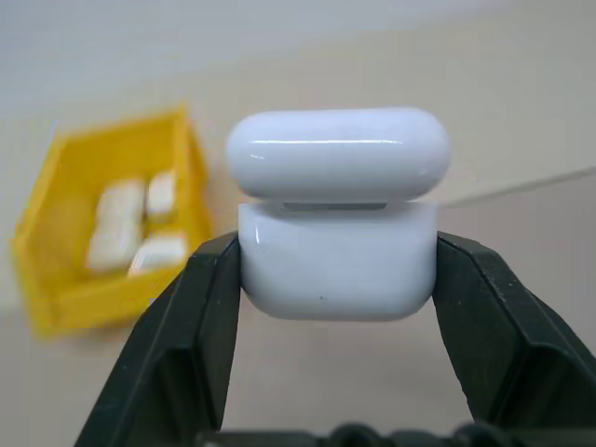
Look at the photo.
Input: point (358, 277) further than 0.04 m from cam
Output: yes
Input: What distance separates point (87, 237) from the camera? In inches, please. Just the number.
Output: 11.2
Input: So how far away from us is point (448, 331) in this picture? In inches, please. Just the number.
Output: 3.2
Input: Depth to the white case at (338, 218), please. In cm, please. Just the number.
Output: 8.6
